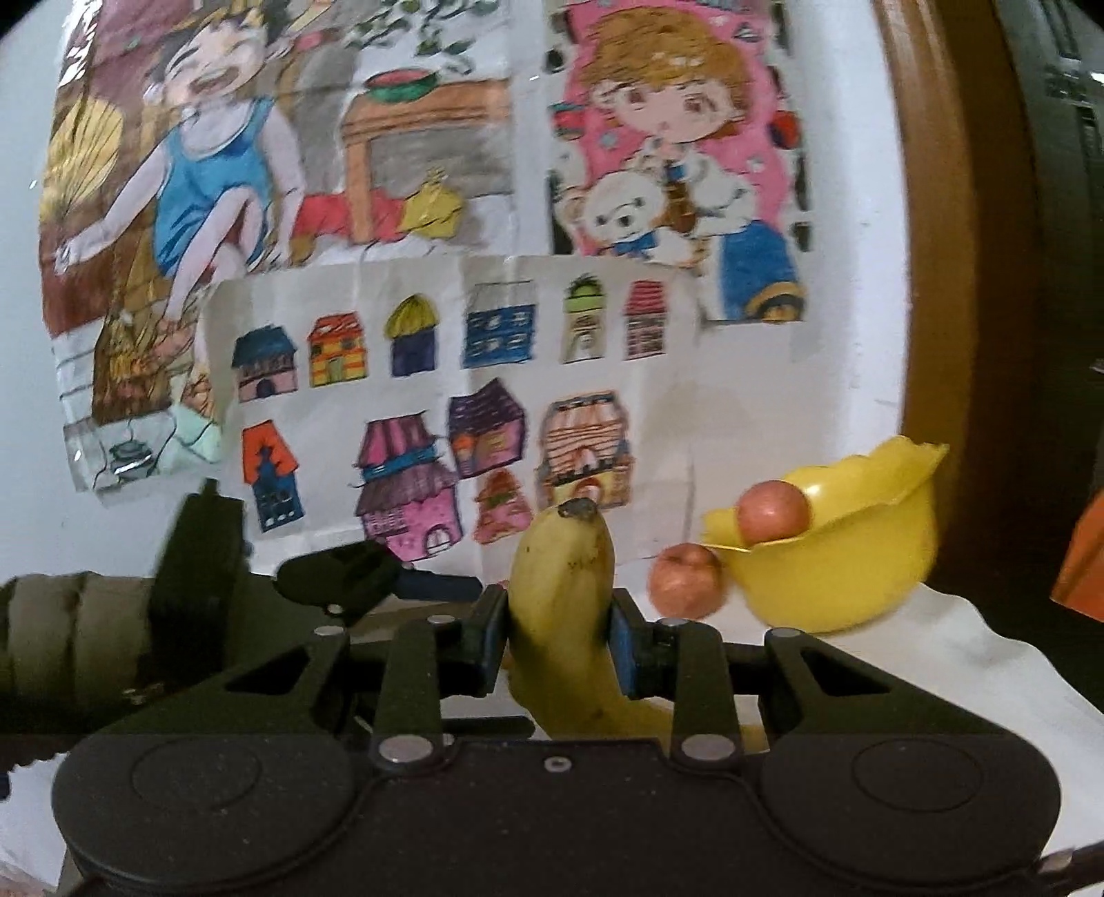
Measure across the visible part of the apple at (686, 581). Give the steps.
Physical size: about 6.0 cm
Opposite edges: (648, 581), (722, 581)
Size in the image = 722 - 648 = 74 px
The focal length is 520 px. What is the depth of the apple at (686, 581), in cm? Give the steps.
Depth = focal length * physical size / size in the image = 520 * 6.0 / 74 = 42.2 cm
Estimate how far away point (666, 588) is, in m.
0.396
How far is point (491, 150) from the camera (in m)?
0.305
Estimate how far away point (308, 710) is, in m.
0.061
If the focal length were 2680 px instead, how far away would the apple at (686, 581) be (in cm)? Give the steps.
Depth = focal length * physical size / size in the image = 2680 * 6.0 / 74 = 217.3 cm
